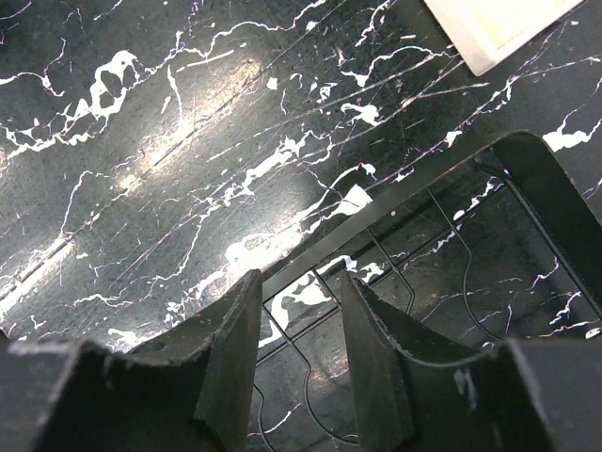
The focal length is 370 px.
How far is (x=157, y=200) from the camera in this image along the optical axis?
22.7cm

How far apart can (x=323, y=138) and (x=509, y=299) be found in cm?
14.1

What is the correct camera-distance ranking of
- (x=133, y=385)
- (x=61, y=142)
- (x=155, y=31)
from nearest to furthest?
(x=133, y=385), (x=155, y=31), (x=61, y=142)

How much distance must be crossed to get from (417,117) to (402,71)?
0.026 m

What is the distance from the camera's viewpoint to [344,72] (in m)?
0.199

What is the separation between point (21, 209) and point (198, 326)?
0.224 m

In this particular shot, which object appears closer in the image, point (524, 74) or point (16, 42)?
point (524, 74)

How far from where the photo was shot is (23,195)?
23.9cm

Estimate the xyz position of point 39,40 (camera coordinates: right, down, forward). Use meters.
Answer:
(-0.158, -0.113, 0.218)

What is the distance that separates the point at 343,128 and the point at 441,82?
5.6cm

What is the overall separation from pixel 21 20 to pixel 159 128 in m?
0.104

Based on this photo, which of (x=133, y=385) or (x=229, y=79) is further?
(x=229, y=79)

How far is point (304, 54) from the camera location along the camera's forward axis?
0.657ft

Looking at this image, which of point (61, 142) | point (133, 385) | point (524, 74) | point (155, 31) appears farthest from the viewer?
point (61, 142)

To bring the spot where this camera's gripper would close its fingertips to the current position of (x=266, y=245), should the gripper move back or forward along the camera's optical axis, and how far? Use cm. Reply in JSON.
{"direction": "forward", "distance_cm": 7.4}

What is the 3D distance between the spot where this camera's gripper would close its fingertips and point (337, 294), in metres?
0.079

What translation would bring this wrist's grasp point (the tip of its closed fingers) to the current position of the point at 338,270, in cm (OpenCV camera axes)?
(2.2, 0.5, 7.1)

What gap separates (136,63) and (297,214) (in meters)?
0.129

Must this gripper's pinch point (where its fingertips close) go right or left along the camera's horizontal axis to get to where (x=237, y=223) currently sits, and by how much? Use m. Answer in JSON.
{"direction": "left", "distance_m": 0.039}

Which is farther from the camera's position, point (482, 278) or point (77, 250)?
point (77, 250)

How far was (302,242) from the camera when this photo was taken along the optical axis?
0.220m

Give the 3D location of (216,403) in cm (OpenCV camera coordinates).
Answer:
(-1.7, 3.4, 7.2)

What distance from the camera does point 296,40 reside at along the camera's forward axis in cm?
19.9

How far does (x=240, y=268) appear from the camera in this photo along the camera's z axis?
0.748 ft

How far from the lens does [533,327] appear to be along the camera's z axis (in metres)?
0.211

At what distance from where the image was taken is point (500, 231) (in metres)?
0.204

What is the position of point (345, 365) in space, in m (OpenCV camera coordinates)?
(0.026, 0.085, 0.231)
